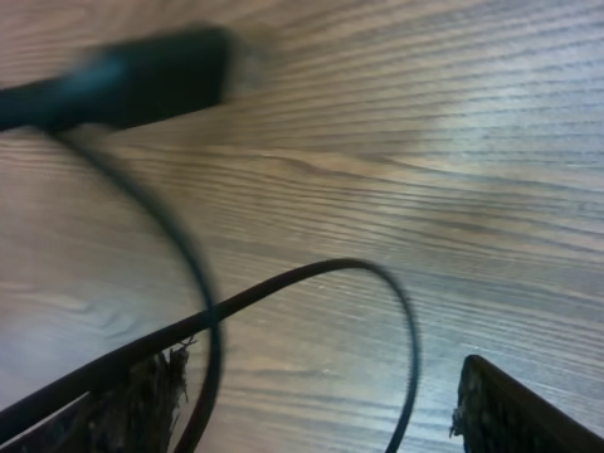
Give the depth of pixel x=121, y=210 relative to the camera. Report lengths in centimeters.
38.9 centimeters.

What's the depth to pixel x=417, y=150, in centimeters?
25.6 centimeters.

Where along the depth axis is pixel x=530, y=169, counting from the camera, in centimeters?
22.8 centimeters.

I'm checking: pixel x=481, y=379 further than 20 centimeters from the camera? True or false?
False.

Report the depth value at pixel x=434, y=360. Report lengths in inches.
10.6 inches.

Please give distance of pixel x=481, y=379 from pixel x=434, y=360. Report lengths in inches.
8.0 inches.

